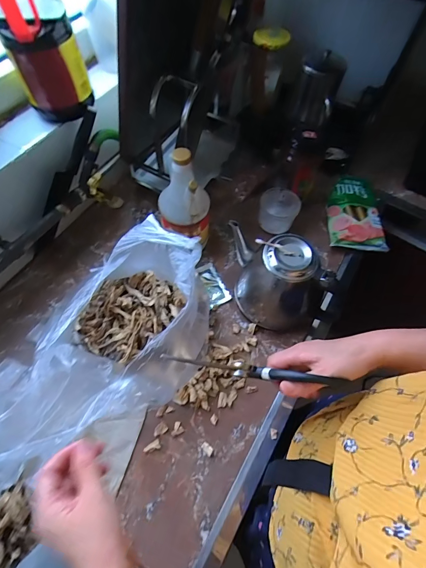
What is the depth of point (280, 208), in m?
0.614
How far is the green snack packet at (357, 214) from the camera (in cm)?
67.3
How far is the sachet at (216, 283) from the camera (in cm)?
60.4
